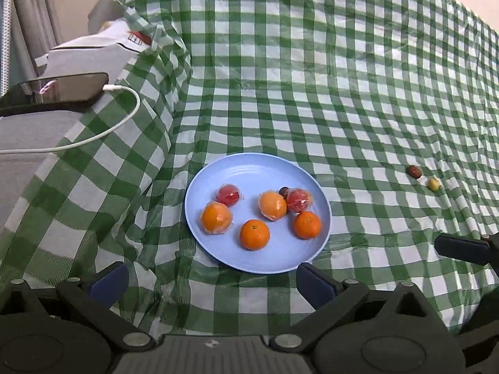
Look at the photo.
Imagine someone sliding the blue plate located at (255, 173) over to the small yellow fruit located at (434, 184). Right or left, in the image?
Options: right | left
right
Tell me the move, in the camera's own directions (left/right, up/down, forward/back), that brings the blue plate located at (255, 173) to where the black phone located at (74, 93) is.
Options: 23.2cm right; 8.7cm down; 13.4cm back | 23.2cm left; 8.7cm down; 13.4cm back | 23.2cm right; 8.7cm up; 13.4cm back | 23.2cm left; 8.7cm up; 13.4cm back
23.2cm left; 8.7cm up; 13.4cm back
Given a maximum jaw aperture of 30cm, is the blue plate located at (255, 173) narrow enough to be grasped between the jaws?
Options: No | Yes
Yes
